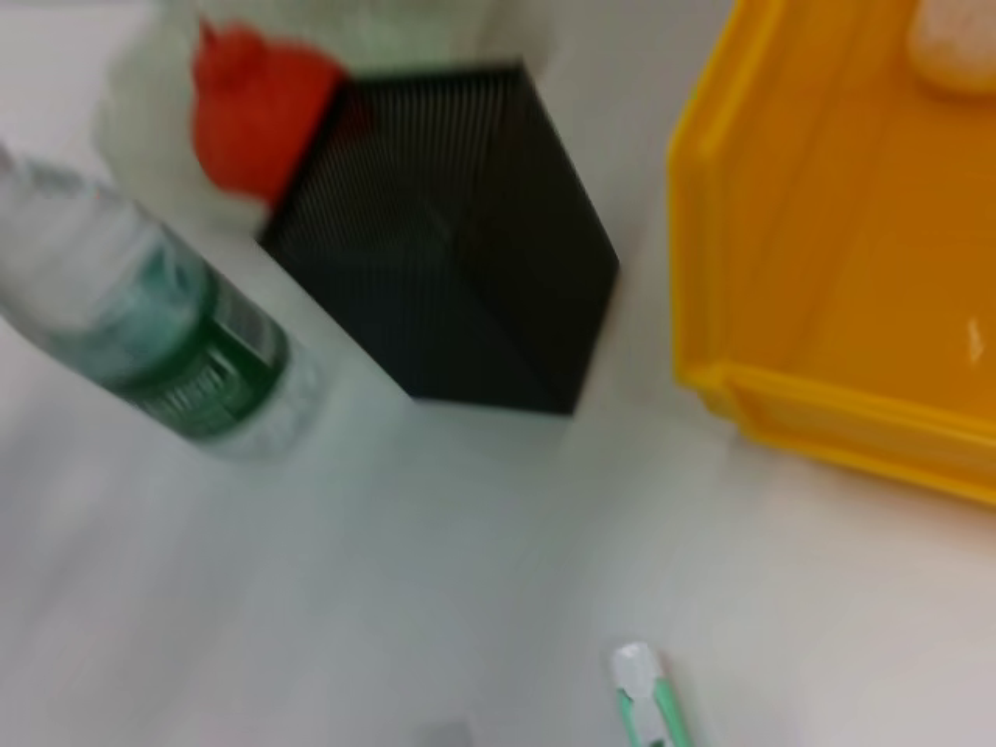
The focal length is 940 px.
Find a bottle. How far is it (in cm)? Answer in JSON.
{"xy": [157, 344], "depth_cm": 32.1}
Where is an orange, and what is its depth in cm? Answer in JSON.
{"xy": [257, 101], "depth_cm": 42.3}
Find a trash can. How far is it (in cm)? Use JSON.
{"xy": [825, 251], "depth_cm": 32.7}
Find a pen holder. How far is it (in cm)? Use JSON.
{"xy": [453, 234], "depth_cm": 27.1}
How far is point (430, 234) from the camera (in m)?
0.279
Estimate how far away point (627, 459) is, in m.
0.331
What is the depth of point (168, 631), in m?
0.365
